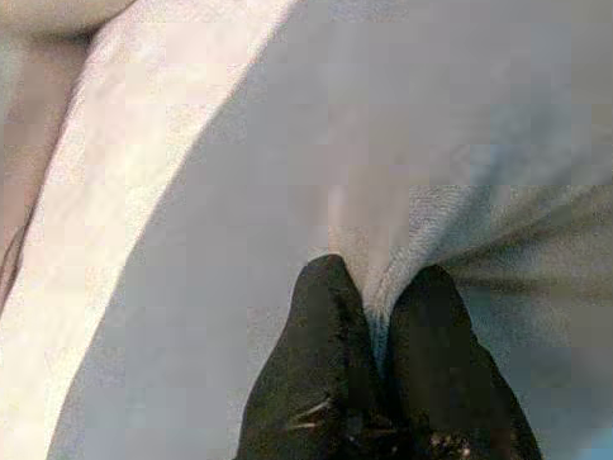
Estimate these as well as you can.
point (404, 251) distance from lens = 76 mm
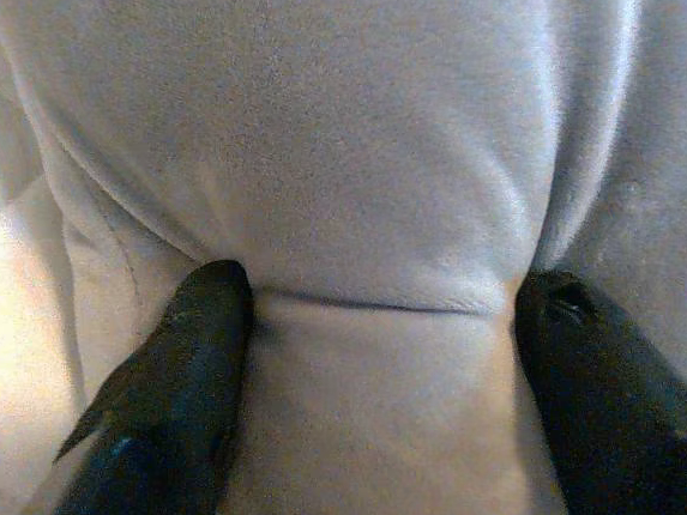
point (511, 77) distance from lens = 67 mm
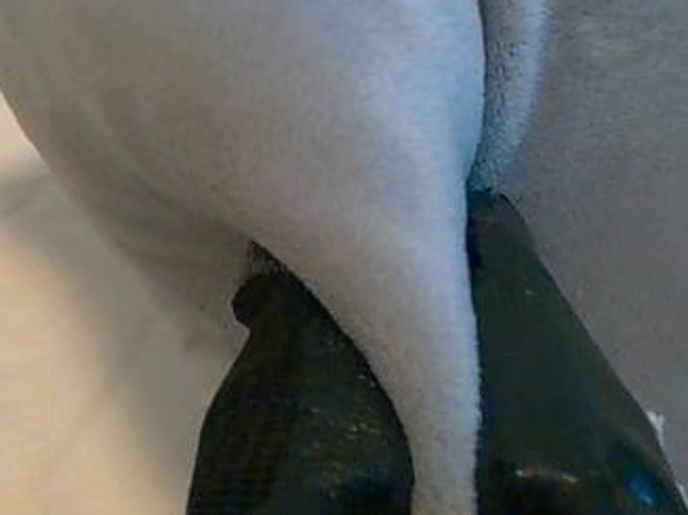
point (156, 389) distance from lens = 318 mm
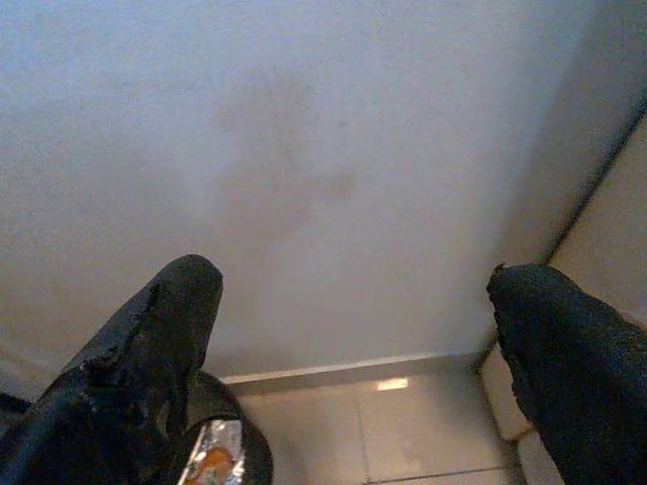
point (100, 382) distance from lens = 61 mm
